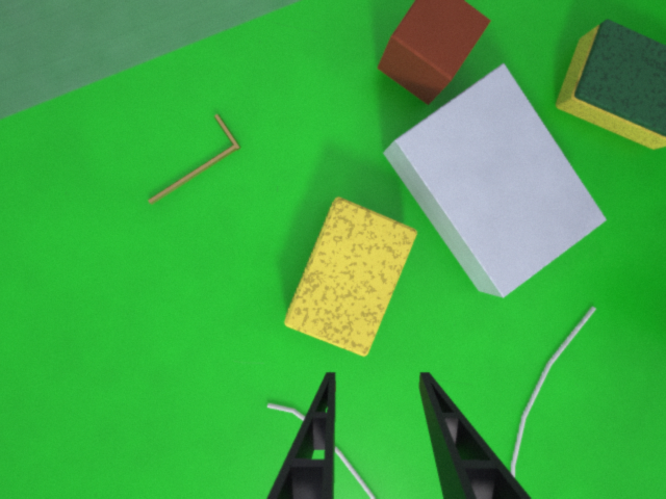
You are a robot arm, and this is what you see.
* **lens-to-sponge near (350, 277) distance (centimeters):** 25
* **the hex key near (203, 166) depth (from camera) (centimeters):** 26
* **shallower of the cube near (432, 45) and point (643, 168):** cube near (432, 45)
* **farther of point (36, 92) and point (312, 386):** point (36, 92)
